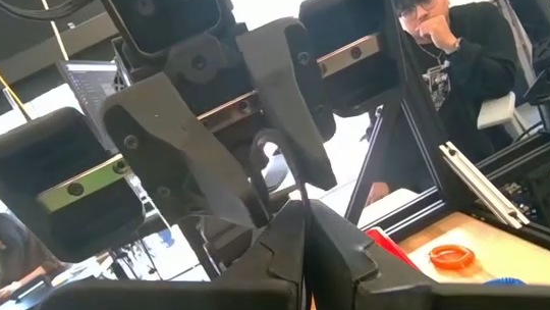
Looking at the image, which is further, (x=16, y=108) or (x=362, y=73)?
(x=16, y=108)

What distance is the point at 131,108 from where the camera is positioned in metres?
0.122

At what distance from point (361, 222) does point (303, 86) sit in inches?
20.50

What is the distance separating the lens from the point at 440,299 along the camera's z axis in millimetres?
35

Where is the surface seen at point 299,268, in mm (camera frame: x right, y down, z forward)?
(5, 22, 64)

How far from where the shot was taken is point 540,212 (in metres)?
0.531

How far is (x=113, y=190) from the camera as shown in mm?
153

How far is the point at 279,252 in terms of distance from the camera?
6.9 cm

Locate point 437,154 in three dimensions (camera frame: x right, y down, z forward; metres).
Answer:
(0.252, -0.001, 0.513)

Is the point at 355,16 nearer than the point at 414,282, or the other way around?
the point at 414,282

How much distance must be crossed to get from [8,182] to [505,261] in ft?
1.557

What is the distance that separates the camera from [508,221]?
436mm

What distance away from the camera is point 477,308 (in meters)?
0.035

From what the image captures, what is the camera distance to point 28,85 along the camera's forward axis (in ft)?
8.632

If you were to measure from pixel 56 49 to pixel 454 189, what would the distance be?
306.3cm

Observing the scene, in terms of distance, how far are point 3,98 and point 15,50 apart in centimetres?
40.8

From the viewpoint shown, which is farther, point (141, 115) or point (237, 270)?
point (141, 115)

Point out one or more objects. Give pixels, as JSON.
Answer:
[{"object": "person", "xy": [452, 53]}]
